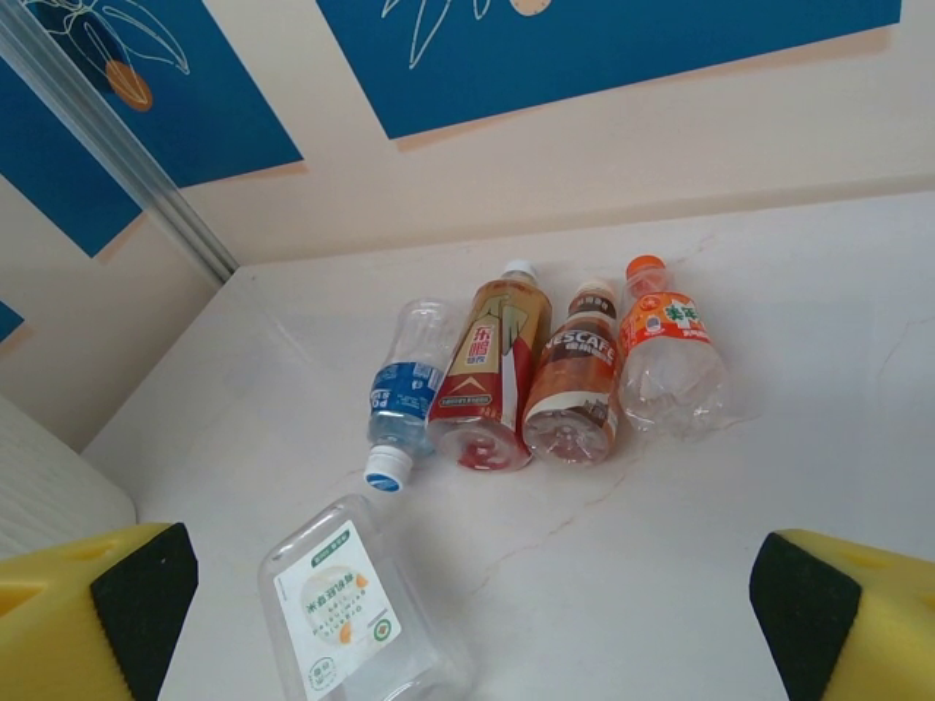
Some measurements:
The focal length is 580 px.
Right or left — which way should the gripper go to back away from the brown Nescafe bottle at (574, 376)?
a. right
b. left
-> b.
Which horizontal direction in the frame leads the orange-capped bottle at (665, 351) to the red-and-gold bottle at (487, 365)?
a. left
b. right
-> a.
